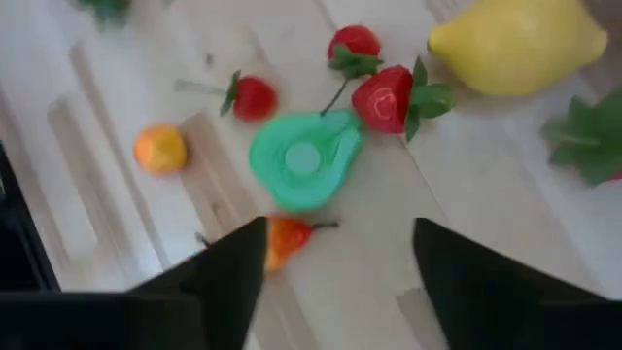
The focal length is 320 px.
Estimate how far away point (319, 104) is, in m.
0.179
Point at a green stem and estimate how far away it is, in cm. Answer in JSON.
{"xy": [327, 108], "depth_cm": 17.4}
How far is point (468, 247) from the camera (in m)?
0.079
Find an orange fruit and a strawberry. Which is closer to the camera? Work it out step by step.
Orange fruit: pixel (160, 152), depth ≈ 18.4 cm
Strawberry: pixel (355, 37), depth ≈ 15.6 cm
Comparison: 15.6 < 18.4
Closer to the camera: strawberry
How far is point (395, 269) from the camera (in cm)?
16.8
